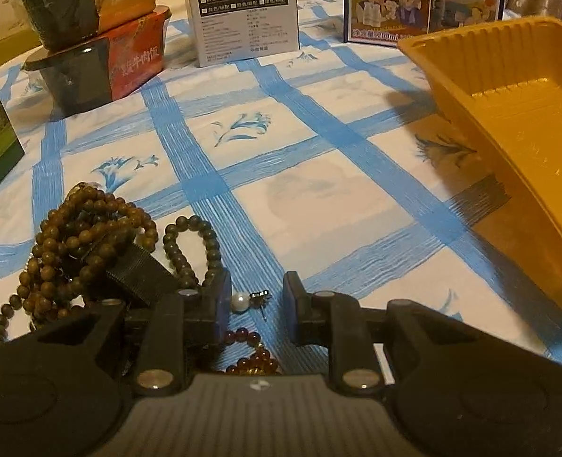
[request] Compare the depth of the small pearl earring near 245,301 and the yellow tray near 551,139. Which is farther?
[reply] the yellow tray
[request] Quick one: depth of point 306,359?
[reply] 15.0 cm
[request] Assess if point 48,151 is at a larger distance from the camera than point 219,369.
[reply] yes
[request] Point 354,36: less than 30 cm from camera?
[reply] no
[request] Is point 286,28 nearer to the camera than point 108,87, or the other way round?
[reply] point 108,87
